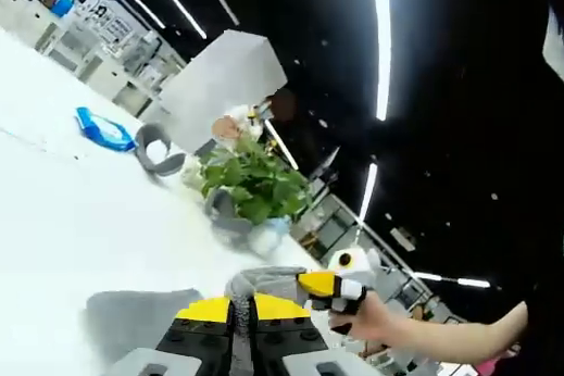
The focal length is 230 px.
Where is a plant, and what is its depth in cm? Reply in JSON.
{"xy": [266, 189], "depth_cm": 69.1}
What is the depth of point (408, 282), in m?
4.443
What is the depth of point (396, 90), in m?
2.128
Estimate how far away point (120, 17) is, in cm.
417.8
